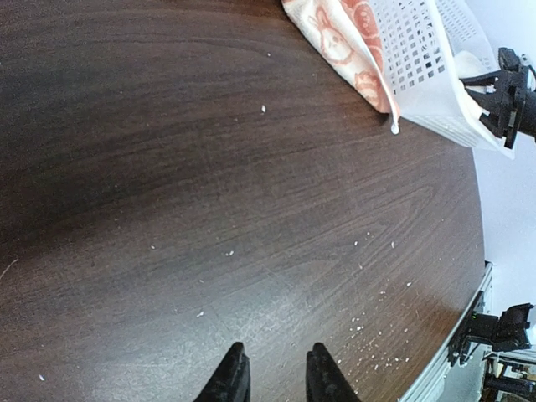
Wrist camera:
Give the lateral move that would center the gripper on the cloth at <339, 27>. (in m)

Around 0.060 meters right.

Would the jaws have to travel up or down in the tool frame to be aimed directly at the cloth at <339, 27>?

Move up.

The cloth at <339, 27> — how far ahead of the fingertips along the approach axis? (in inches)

8.8 inches more.

